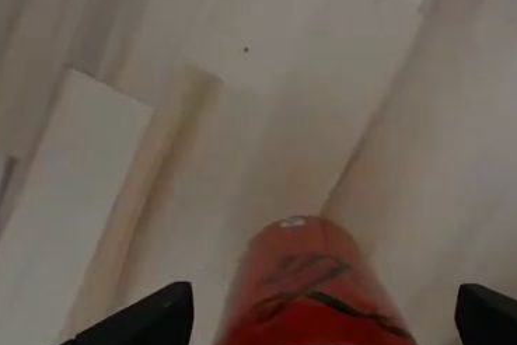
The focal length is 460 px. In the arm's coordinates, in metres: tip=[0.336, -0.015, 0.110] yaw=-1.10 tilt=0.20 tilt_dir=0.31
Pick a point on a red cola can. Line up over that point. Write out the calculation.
Red cola can: pixel (314, 337)
Where the gripper would land: (328, 300)
Gap right in the image ≈ -0.004 m
Gap up in the image ≈ -0.006 m
Image right, in the arm's axes = (cos(yaw), sin(yaw)) = (cos(-1.10), sin(-1.10)) = (0.454, -0.891)
Image up, in the arm's axes = (-sin(yaw), cos(yaw)) = (0.891, 0.454)
Move = gap right * image right + gap up * image up = -0.004 * (0.454, -0.891) + (-0.006) * (0.891, 0.454) = (-0.007, 0.001) m
New position = tip + move = (0.336, -0.015) + (-0.007, 0.001) = (0.329, -0.014) m
Length of the move = sqrt((-0.007)^2 + 0.001^2) = 0.007 m
Lined up already (within 0.02 m)? 0.007 < 0.02, so yes
